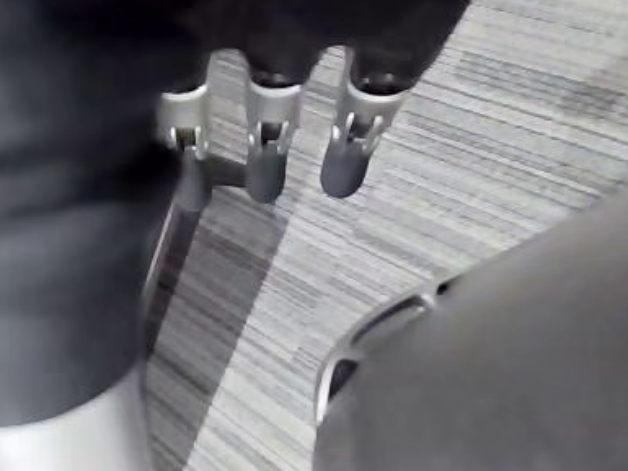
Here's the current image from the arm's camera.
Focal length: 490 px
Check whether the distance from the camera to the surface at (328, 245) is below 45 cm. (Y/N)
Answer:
N
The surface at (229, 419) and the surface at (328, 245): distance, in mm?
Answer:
about 326 mm
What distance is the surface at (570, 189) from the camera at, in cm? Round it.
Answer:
about 58 cm
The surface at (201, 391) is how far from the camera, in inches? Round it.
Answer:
about 31 in
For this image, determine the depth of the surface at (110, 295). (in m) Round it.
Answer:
about 0.06 m
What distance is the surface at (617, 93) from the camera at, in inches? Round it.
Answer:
about 22 in
